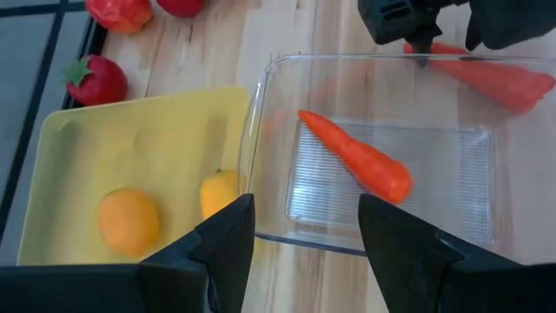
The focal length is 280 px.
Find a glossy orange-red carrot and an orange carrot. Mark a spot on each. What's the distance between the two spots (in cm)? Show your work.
Glossy orange-red carrot: pixel (380, 174), depth: about 25.9 cm
Orange carrot: pixel (512, 85), depth: about 26.8 cm
Gap across the image: about 15.6 cm
Depth gap = 26.8 - 25.9 = 0.9 cm
Distance = sqrt(gap across the image^2 + depth gap^2) = sqrt(15.6^2 + 0.9^2) = 15.6 cm
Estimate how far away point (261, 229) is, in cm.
31.8
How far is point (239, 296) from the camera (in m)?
0.082
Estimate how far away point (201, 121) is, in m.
0.357
